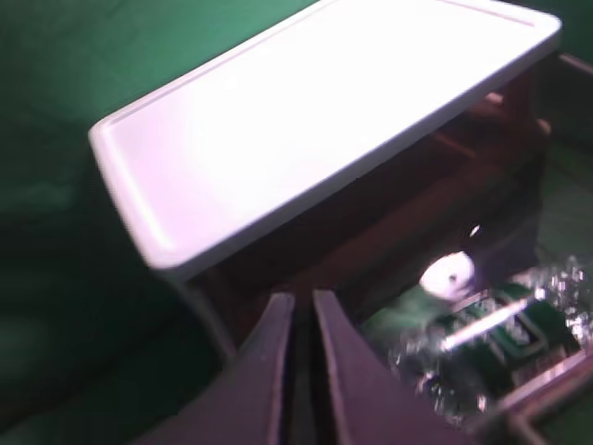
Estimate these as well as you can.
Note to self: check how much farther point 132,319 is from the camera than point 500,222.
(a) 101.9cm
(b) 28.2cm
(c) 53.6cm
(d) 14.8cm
(d) 14.8cm
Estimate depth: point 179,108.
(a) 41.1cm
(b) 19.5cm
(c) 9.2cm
(a) 41.1cm
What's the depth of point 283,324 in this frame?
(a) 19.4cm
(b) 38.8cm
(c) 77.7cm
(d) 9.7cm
(d) 9.7cm
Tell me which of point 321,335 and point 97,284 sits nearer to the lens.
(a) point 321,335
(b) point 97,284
(a) point 321,335
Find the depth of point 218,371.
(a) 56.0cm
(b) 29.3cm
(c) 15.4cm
(a) 56.0cm
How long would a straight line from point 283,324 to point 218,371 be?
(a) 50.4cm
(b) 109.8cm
(a) 50.4cm
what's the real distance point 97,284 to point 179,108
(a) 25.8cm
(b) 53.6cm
(a) 25.8cm
